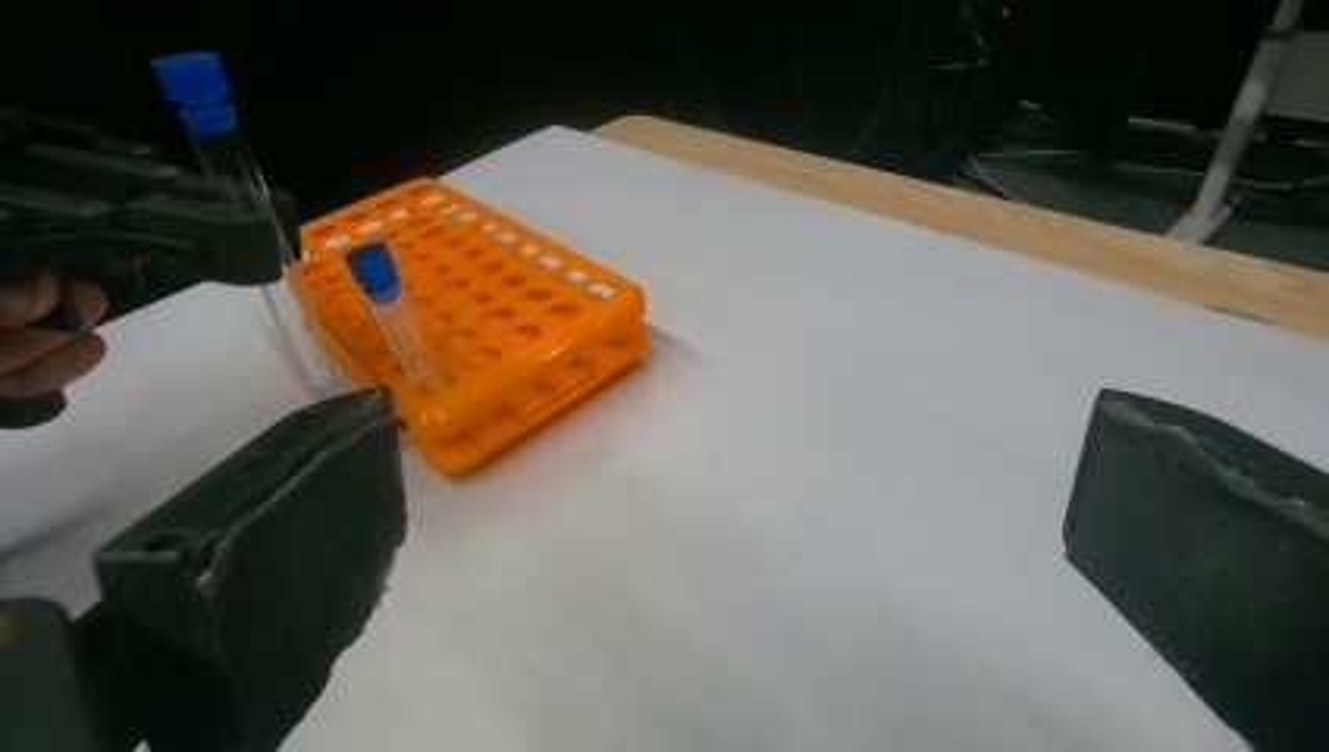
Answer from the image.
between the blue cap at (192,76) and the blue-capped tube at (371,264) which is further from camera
the blue-capped tube
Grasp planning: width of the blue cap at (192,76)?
0.016 m
